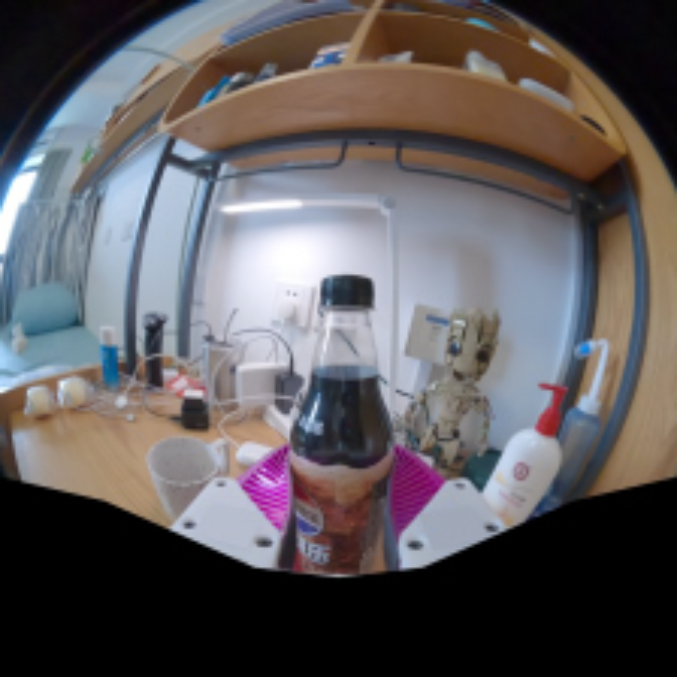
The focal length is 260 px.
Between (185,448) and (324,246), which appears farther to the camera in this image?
(324,246)

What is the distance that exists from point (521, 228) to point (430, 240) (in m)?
0.190

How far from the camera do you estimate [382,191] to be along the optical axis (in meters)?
0.453

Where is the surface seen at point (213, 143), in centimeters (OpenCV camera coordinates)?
(-26.6, -40.5, 38.7)

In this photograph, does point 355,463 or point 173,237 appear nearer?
point 355,463

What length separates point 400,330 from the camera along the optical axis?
0.467 m

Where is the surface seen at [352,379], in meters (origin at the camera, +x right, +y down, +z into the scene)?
(0.005, 0.017, 0.103)

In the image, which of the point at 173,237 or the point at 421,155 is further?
the point at 173,237

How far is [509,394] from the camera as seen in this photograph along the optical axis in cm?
41.4

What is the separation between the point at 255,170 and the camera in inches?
15.85

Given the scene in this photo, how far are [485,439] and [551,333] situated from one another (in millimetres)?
258

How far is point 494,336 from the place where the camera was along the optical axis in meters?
0.285

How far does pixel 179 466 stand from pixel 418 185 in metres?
0.586

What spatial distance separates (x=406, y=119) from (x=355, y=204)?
178 millimetres

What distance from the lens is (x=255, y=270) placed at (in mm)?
547

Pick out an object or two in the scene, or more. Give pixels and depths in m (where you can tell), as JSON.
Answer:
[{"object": "wooden shelf", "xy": [364, 107]}, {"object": "white spray bottle", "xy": [533, 460], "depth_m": 0.195}, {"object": "dark cola bottle", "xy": [340, 424], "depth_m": 0.098}, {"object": "clear plastic cup", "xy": [185, 476]}, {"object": "white apparatus", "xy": [258, 382], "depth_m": 0.434}]

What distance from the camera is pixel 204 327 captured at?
0.608 metres

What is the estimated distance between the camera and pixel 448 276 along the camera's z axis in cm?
43.4
